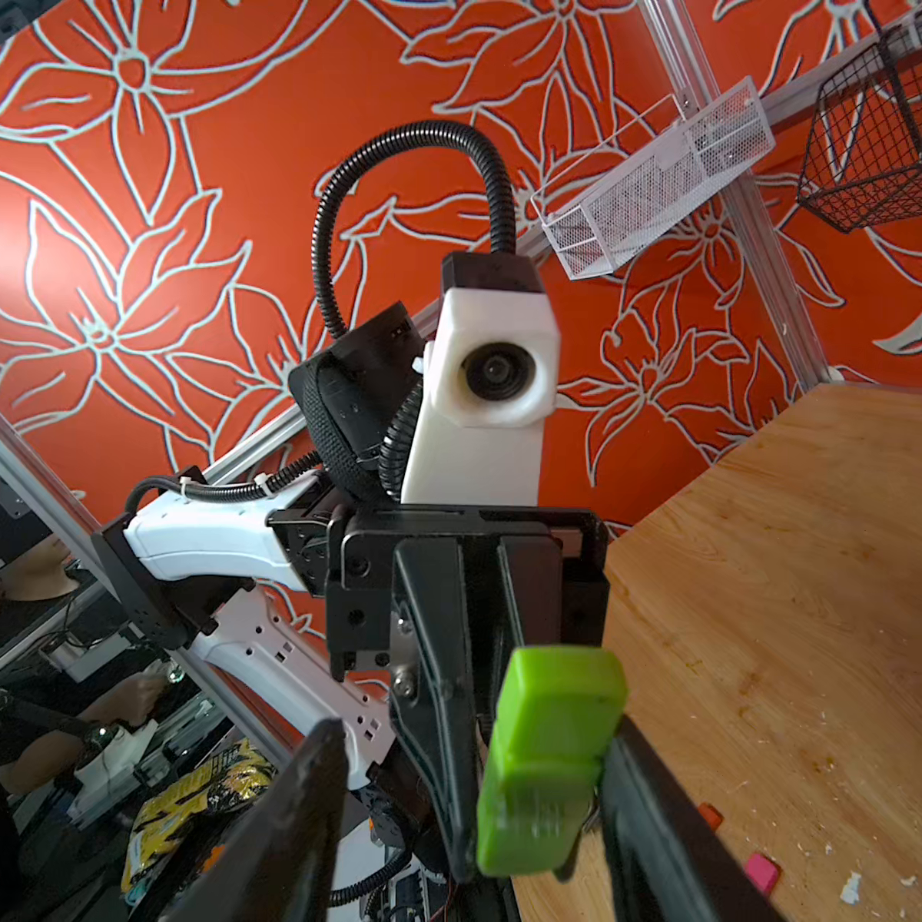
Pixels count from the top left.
[request] how much sideways and how much vertical for the gripper to target the green cover seen at [563, 696]
[reply] right: 12 mm / up: 25 mm
